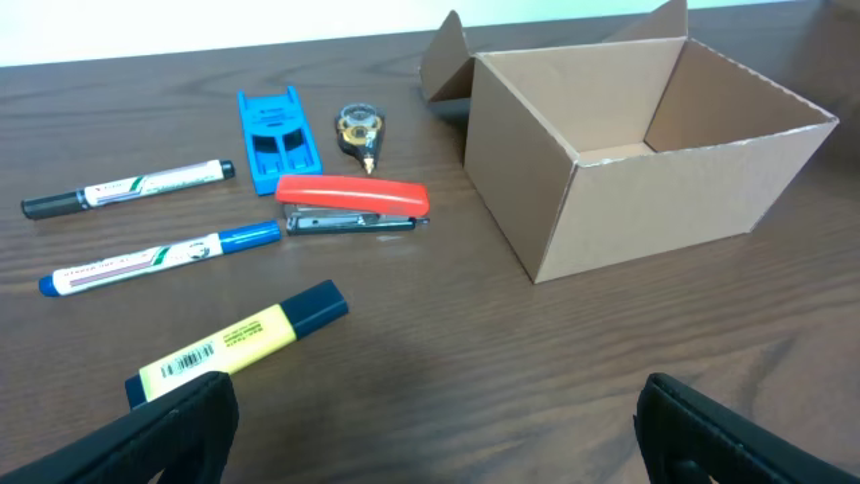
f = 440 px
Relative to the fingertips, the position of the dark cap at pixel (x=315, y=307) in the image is higher.
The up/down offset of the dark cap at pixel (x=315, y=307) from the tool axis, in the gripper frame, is 7.3 centimetres down.
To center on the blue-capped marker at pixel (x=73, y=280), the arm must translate left.
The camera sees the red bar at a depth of 30.0 centimetres.
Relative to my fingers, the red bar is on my left.
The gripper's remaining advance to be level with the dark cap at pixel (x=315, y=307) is 13.9 centimetres.
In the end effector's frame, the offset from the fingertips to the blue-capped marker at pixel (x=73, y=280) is 21.7 centimetres to the left, 6.3 centimetres down and 15.3 centimetres forward.
